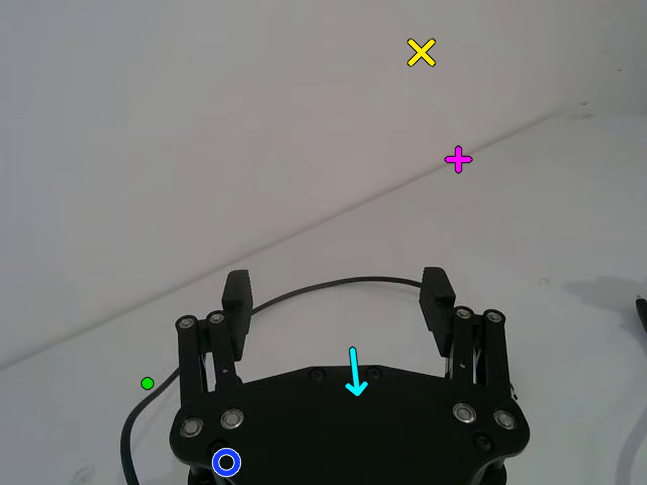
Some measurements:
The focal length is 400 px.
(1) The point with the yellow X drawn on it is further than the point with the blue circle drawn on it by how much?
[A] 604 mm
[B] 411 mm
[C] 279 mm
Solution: [B] 411 mm
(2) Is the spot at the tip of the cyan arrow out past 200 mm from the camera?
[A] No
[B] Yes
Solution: [A] No
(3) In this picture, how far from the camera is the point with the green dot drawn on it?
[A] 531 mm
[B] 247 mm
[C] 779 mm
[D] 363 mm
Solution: [D] 363 mm
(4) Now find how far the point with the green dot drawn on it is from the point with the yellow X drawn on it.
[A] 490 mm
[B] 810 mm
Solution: [A] 490 mm
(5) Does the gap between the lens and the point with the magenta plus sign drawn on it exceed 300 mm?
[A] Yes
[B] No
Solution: [A] Yes
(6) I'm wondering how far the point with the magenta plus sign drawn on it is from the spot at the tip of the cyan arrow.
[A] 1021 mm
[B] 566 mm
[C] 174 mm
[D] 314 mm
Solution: [B] 566 mm
